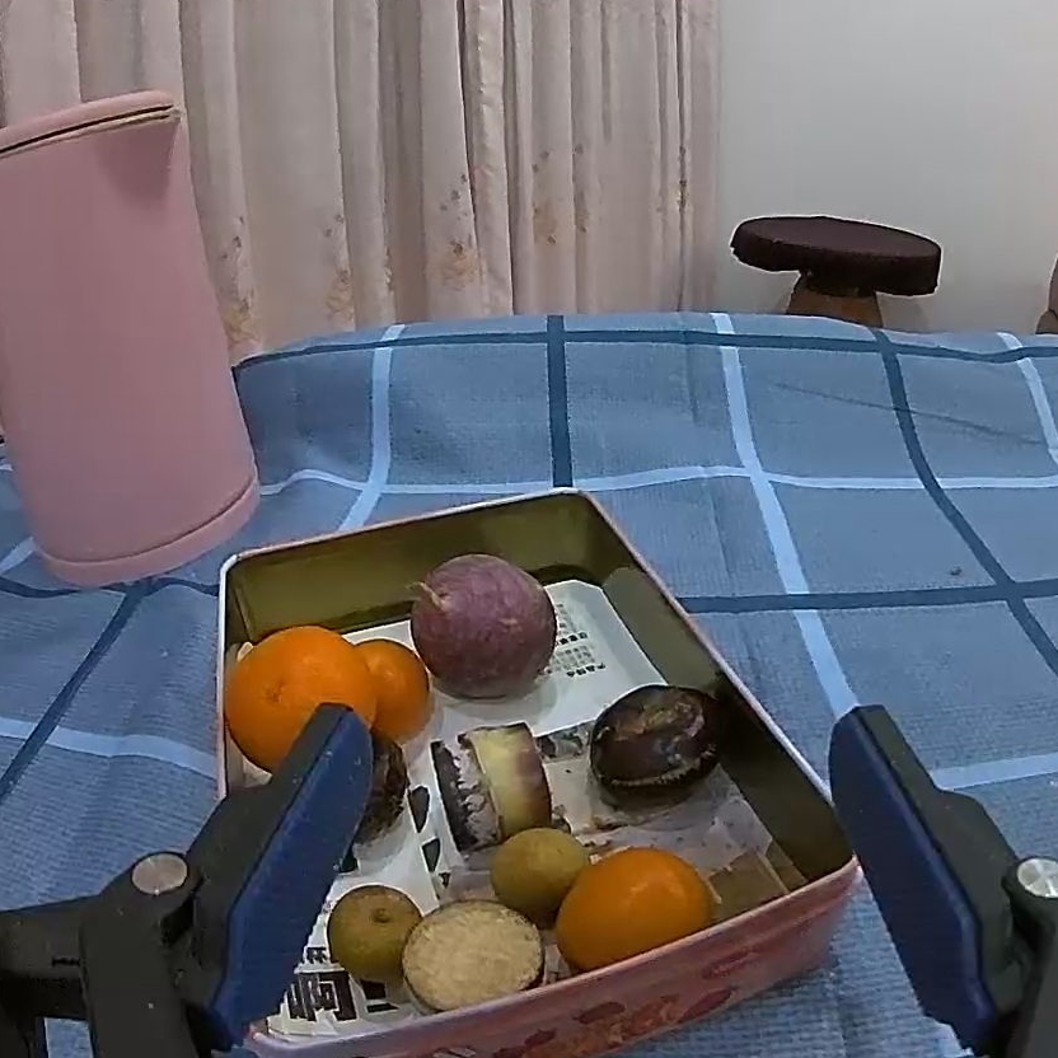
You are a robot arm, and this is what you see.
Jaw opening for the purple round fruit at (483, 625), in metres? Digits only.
0.050
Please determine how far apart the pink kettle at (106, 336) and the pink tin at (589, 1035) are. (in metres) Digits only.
0.331
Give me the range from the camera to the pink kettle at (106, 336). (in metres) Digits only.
0.298
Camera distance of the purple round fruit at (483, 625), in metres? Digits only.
0.252
